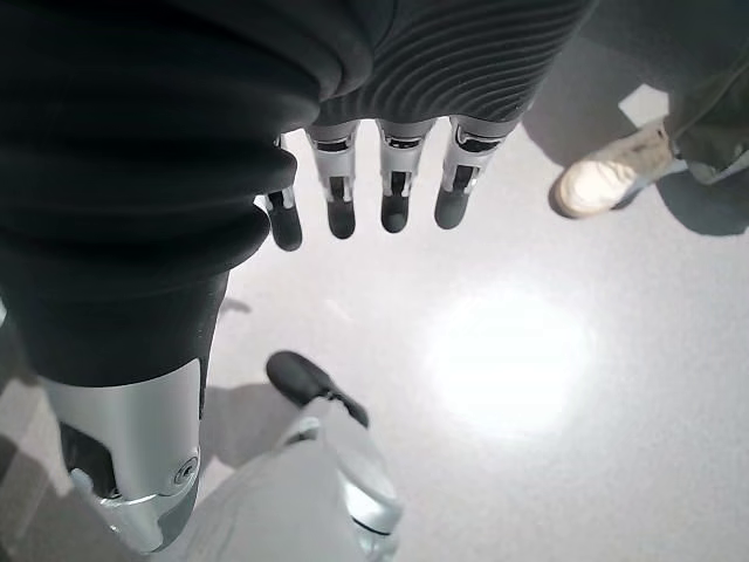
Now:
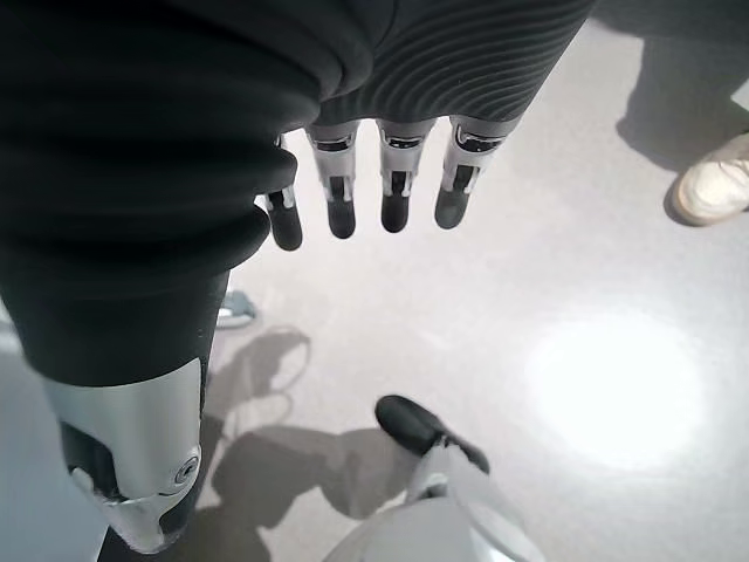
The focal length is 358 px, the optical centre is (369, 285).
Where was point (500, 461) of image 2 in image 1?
[379, 417]
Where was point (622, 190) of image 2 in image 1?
[517, 177]
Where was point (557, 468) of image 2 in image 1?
[427, 424]
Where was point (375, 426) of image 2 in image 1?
[265, 381]
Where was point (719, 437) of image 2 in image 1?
[561, 400]
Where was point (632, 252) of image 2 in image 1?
[517, 235]
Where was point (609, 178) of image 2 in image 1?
[508, 164]
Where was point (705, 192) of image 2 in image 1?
[581, 188]
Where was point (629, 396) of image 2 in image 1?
[495, 362]
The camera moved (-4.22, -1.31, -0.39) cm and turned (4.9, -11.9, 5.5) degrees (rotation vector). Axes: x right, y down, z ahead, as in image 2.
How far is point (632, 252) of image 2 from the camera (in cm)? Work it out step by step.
Match in image 1: (517, 235)
Lens distortion: small
With the camera's turn undone = (517, 235) rotated by (-4.9, 11.9, -5.5) degrees = (607, 243)
Parallax in x = 607 − 632 = -25 px
Pixels from centre = 607 − 369 = 238 px
Depth = (focal length × move right − pixels from centre × move ahead) / parallax = (358 × (-4.22) − 238 × (-0.39)) / (-25) = (-1510.76 − (-92.82)) / (-25) = -1417.94 / (-25) = 56.7 cm
